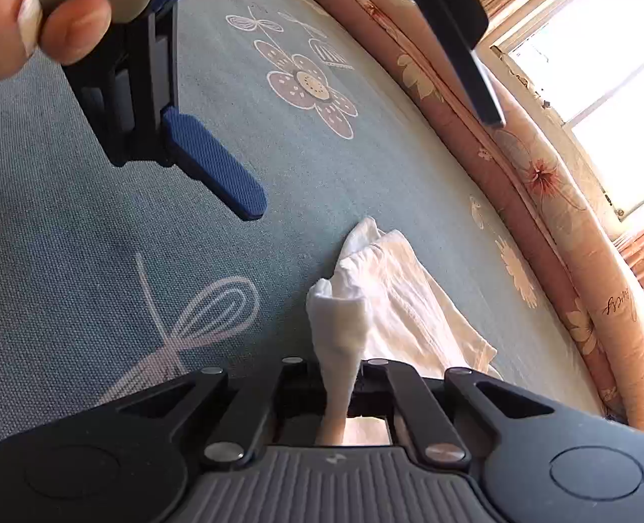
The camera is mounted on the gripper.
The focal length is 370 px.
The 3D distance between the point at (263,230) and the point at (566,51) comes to 260 cm.
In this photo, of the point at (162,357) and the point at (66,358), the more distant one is the point at (162,357).
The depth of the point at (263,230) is 24 cm.
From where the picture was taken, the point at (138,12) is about 8 cm away.
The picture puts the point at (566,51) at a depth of 176 cm.
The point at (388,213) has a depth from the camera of 38 cm.
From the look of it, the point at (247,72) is 36 cm from the camera.
